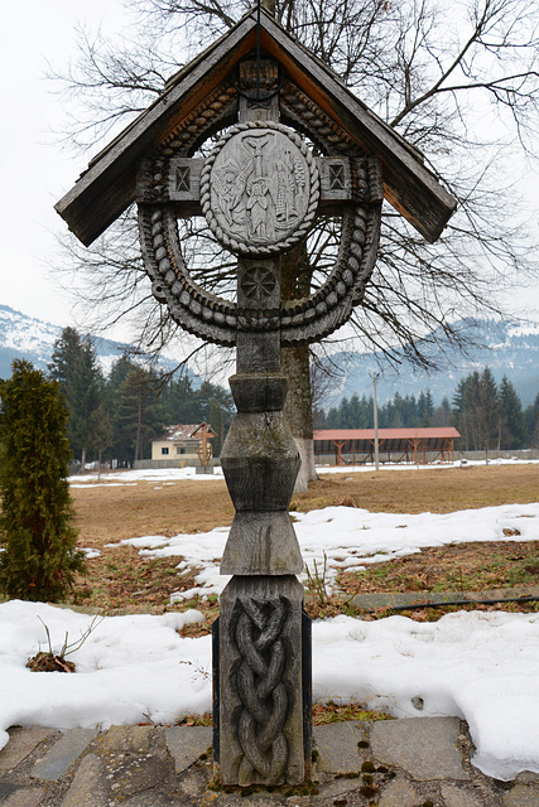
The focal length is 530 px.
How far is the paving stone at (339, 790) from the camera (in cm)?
202.7
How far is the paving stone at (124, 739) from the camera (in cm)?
236.9
